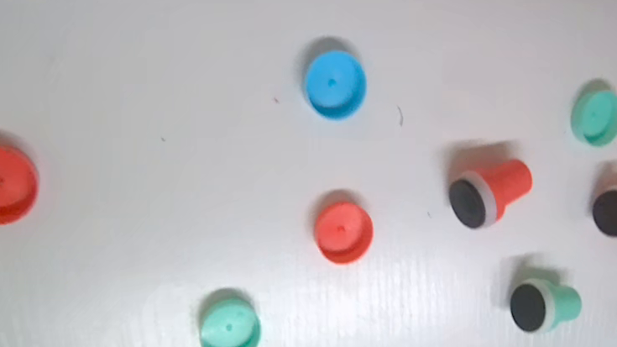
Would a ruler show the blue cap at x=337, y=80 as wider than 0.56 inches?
Yes.

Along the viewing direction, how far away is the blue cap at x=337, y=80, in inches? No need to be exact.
Its depth is about 9 inches.

